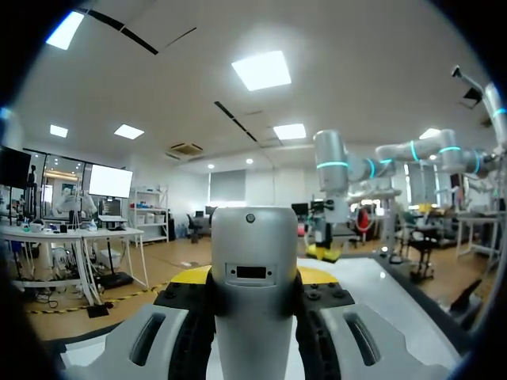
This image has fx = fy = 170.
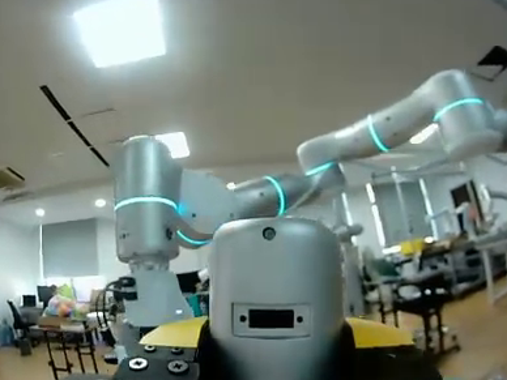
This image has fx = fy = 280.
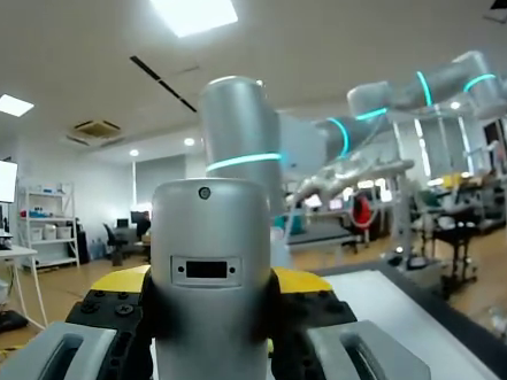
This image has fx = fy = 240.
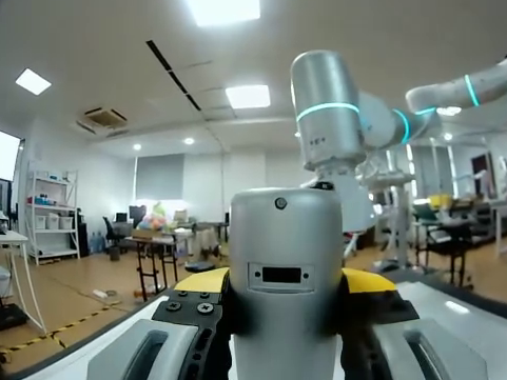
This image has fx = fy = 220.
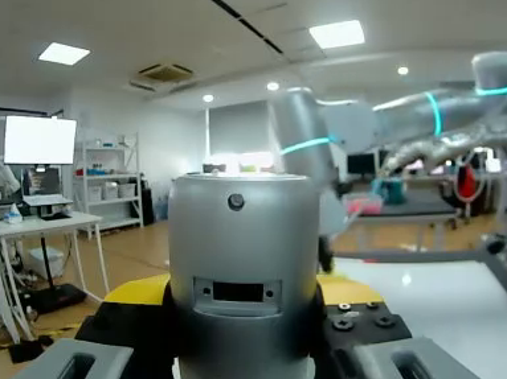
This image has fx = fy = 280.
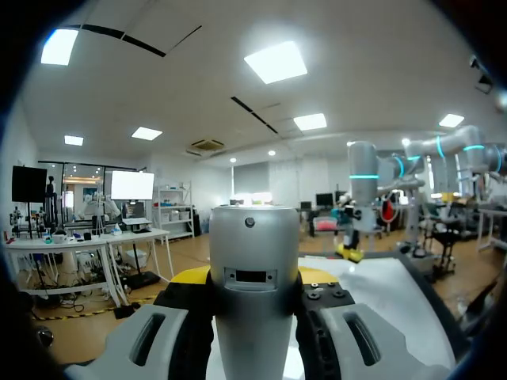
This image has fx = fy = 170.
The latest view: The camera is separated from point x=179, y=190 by 15.3 ft.
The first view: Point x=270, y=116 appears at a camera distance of 9.1 ft.
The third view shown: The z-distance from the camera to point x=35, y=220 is 10.2 ft.
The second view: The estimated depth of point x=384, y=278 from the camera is 7.1 ft.
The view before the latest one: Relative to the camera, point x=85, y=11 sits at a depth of 6.5 ft.
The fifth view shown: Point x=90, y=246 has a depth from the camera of 11.1 ft.
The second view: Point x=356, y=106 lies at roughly 9.9 ft from the camera.
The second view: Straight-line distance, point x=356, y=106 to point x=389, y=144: 9.0 ft.
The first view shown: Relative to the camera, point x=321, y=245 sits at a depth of 1.6 ft.
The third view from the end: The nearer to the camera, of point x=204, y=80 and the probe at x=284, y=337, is the probe at x=284, y=337.
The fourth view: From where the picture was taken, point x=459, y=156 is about 11.0 ft away.
